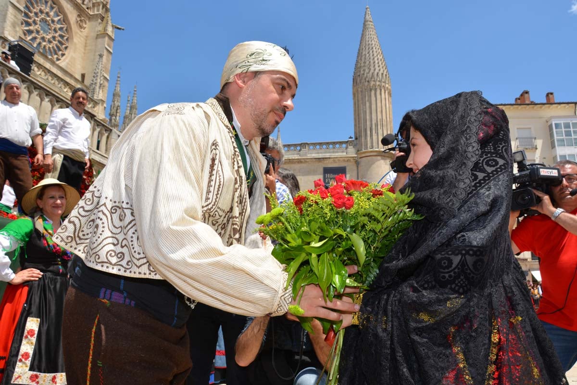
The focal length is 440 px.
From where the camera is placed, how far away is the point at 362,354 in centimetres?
199

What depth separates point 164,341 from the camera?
1.69 metres

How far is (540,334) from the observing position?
1.94 m

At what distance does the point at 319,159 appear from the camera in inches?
1214

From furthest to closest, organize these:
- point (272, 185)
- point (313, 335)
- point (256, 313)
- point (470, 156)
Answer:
1. point (272, 185)
2. point (313, 335)
3. point (470, 156)
4. point (256, 313)

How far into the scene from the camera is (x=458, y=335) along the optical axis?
1.76 m

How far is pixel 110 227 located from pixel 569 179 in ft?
13.2

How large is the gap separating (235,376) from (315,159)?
2809 cm

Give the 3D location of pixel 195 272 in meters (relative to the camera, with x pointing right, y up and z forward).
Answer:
(-0.32, -0.27, 1.50)

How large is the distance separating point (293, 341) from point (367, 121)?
2634 centimetres

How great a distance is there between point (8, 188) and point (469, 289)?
8.63 m

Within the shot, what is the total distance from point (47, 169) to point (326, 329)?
6059 millimetres

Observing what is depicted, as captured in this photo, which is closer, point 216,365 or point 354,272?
point 354,272

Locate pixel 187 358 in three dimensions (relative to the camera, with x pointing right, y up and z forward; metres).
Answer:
(-0.43, -0.70, 1.85)

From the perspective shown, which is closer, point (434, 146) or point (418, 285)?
point (418, 285)

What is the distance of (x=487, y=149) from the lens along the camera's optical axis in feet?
6.52

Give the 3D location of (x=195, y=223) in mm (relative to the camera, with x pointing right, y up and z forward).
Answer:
(-326, -107, 1533)

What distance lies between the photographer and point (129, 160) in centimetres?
177

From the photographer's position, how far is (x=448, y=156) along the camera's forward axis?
77.2 inches

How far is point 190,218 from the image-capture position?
5.01ft

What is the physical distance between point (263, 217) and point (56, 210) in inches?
145

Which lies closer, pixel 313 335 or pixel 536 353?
pixel 536 353

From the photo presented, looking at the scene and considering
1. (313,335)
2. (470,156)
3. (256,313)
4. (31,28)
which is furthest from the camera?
(31,28)
